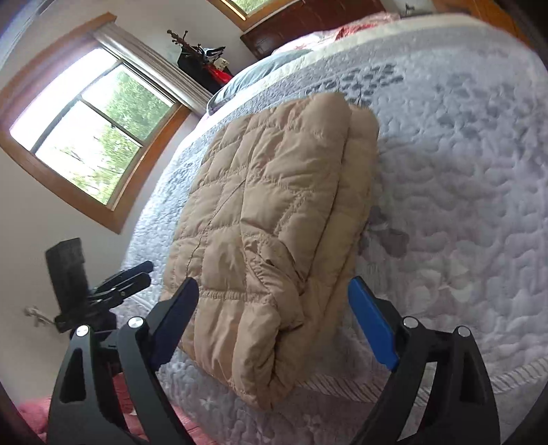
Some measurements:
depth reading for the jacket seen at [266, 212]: 0.148 metres
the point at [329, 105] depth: 0.148 metres
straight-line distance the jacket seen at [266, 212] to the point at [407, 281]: 0.122 metres
